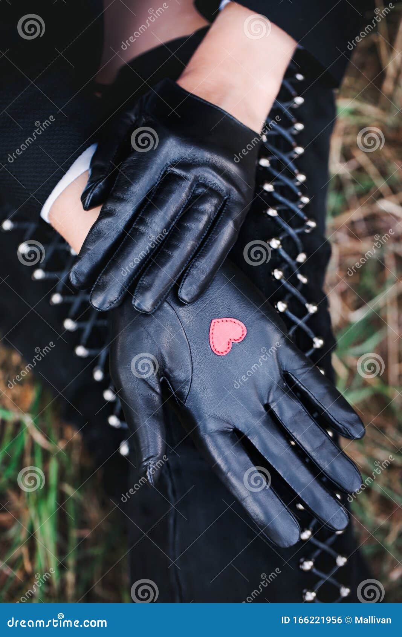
How far into the scene is the red heart patch seen at (225, 334), counting from the camera in cm? Roughly is fine. Number only.
40
Depth estimate for the point at (98, 6), please. In cm, please. Roughly is fine. Number only.
43
The black leather glove seen at (236, 400) is how far from the glove finger seen at (113, 221) in cm? Roughly is fine. Number only.
13
Estimate depth: the white lining of sleeve seen at (68, 179). In cm, please. Roughly is fine. Number only.
42
What depth would a depth sensor at the camera report for the black leather glove seen at (236, 400) in cm? Roughly is fine. Number only.
40
Roughly how far is the red heart patch seen at (225, 334) from the white lining of sleeve seen at (68, 179) in the actual scene in cm? Roughly is fine. Number only.
14
What's the range from the camera to the glove finger seen at (113, 221) in cm? Roughly is fine. Number only.
38
Report the depth value at the point at (128, 85). In cm, please. Roughly is fine. Number only.
44
